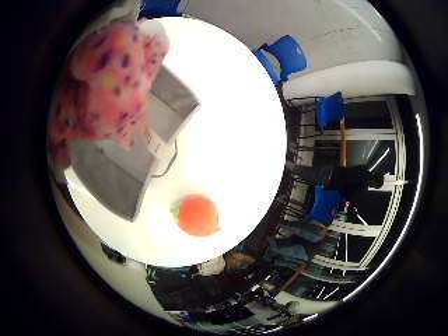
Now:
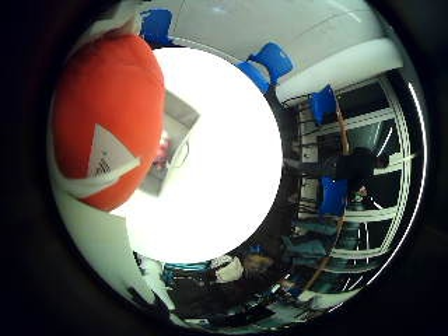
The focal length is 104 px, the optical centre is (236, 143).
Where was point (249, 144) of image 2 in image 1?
[254, 145]
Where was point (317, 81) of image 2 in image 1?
[326, 86]
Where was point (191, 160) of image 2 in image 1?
[181, 159]
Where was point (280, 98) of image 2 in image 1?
[286, 96]
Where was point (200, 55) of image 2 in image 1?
[211, 29]
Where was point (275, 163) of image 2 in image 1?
[277, 168]
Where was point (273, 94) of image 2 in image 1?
[281, 90]
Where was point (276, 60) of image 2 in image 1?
[291, 55]
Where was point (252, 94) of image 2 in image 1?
[264, 85]
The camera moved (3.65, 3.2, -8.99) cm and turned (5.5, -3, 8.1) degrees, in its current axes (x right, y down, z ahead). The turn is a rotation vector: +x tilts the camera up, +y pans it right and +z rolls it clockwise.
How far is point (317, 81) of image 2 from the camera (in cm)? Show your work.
In image 1: (326, 86)
Lens distortion: too large to triangulate
Estimated depth ≈ 123.1 cm
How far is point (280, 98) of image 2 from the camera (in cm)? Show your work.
In image 1: (286, 96)
Lens distortion: too large to triangulate
Estimated depth ≈ 191.6 cm
